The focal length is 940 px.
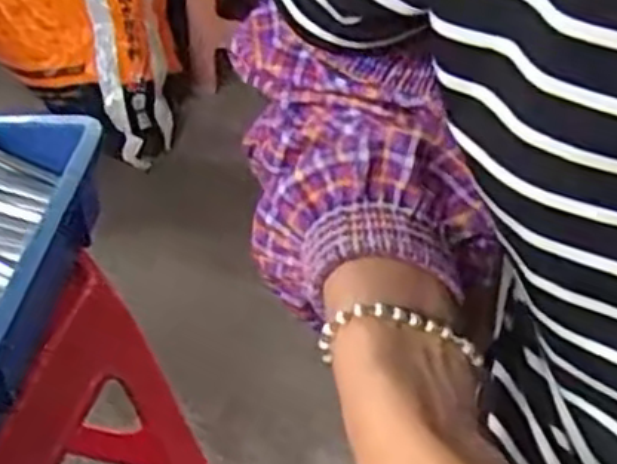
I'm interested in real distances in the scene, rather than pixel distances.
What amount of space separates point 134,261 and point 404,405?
1112 millimetres

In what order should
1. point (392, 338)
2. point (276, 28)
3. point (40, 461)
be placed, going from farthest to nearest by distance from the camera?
point (40, 461)
point (276, 28)
point (392, 338)

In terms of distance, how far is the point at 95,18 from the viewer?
141.5 centimetres

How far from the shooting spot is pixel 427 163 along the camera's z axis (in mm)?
368

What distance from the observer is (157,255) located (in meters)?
1.399

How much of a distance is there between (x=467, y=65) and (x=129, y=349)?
49.3 cm

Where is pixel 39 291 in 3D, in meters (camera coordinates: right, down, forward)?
(-0.170, 0.037, 0.591)

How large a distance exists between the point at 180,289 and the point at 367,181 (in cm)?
108.1

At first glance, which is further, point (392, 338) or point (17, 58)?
point (17, 58)

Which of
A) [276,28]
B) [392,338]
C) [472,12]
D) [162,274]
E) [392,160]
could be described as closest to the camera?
[472,12]

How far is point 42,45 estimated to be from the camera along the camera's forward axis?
55.97 inches

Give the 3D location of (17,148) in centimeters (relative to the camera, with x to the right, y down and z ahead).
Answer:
(-21.7, -6.2, 69.4)

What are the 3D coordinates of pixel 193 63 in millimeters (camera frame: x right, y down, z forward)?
(-187, -276, 1521)

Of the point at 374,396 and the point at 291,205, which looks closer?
the point at 374,396

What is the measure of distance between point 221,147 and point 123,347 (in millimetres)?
856

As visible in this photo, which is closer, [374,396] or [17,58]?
[374,396]

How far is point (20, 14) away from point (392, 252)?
3.970 ft

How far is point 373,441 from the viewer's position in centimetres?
29.2

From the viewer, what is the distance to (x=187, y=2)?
1507 mm

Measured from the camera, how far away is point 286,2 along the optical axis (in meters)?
0.355

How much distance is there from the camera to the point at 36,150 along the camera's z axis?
2.296 ft

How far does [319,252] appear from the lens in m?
0.355

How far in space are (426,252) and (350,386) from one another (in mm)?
70
